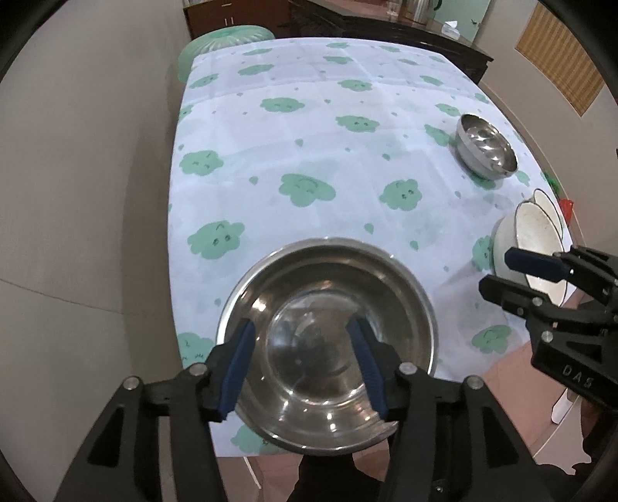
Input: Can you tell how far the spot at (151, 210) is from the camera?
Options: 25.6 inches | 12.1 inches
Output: 25.6 inches
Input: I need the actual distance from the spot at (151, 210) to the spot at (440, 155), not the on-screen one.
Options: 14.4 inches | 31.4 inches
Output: 31.4 inches
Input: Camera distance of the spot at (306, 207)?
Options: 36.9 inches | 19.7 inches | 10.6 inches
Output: 10.6 inches
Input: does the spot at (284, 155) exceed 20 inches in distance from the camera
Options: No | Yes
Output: No
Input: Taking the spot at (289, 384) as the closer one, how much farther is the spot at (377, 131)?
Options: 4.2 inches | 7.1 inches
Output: 4.2 inches
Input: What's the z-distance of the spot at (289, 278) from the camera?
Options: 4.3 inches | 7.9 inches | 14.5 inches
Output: 7.9 inches
